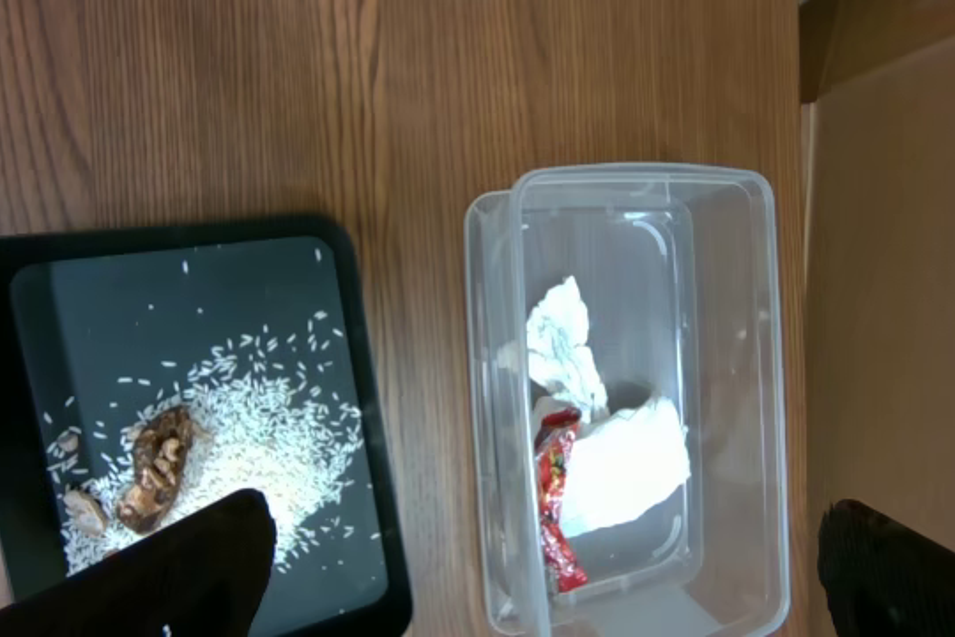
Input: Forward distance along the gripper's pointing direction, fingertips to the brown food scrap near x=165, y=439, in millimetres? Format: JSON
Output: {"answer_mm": 187}
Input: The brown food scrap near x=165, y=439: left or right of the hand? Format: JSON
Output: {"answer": "left"}
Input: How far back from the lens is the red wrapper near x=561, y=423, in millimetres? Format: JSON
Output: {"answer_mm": 379}
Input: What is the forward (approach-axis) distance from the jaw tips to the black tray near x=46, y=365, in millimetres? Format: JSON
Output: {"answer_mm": 197}
